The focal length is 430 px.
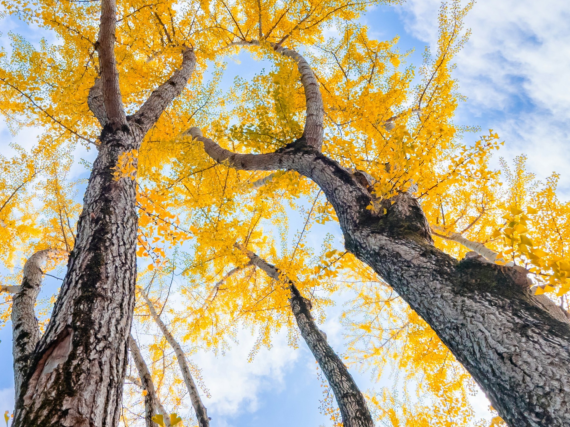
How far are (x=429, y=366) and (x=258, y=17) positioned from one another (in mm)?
6096

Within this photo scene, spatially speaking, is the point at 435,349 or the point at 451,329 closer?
the point at 451,329

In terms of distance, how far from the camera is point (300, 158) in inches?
208

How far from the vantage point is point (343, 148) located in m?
5.61

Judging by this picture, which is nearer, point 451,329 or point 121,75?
point 451,329

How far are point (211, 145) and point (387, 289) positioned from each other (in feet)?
12.3

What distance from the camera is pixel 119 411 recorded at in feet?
7.12

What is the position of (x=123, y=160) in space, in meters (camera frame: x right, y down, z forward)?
(-1.38, -0.46, 3.45)

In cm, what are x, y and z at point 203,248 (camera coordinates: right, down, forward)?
(-121, 47, 617)

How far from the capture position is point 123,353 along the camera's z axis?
2434 millimetres

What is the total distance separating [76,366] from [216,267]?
4580 mm

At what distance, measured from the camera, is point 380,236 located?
3829 mm

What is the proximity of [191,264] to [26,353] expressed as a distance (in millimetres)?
3223

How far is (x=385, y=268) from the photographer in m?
3.60

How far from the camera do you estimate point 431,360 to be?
23.2ft

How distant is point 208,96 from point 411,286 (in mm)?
5387

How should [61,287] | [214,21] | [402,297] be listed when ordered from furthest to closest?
[214,21], [402,297], [61,287]

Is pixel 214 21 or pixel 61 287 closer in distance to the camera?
pixel 61 287

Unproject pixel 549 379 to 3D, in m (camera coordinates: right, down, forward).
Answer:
(1.24, 0.78, 2.49)

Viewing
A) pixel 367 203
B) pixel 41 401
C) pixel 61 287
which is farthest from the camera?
pixel 367 203

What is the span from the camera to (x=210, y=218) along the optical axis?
6178 mm

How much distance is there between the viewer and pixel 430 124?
218 inches

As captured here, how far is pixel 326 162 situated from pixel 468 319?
8.12 feet
